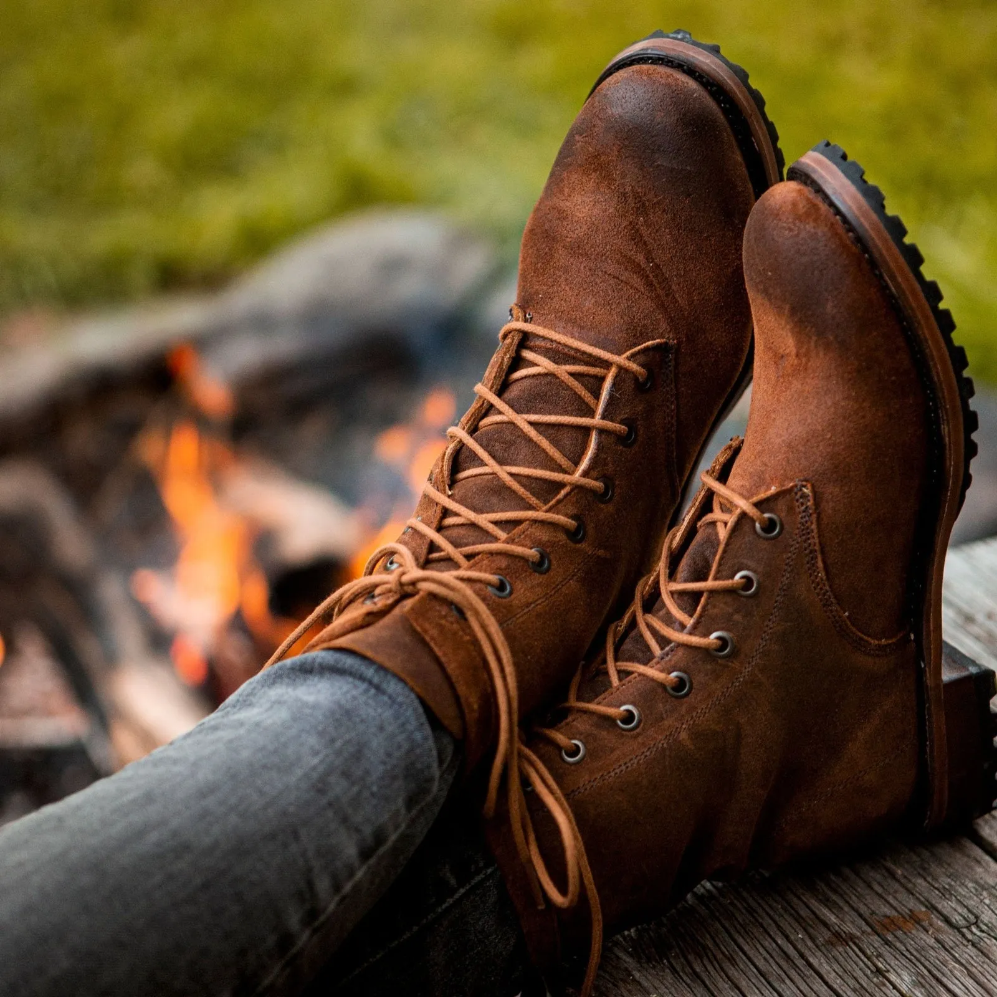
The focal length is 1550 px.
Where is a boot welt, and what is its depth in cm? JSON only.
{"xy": [942, 416], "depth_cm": 57.4}
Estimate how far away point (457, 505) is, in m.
0.631
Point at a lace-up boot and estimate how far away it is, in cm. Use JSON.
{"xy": [577, 400], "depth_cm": 66.9}
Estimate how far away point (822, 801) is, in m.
0.594
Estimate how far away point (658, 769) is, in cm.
57.4
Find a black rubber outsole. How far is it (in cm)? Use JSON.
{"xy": [956, 670], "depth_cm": 60.4}
